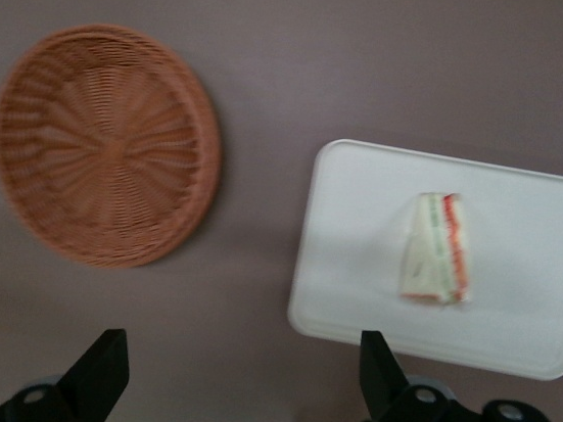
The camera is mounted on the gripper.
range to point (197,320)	55.8 centimeters
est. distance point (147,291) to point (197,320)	8.2 centimeters
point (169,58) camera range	45.1 centimeters
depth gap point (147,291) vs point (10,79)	8.8 centimeters
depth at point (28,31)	51.4 centimeters
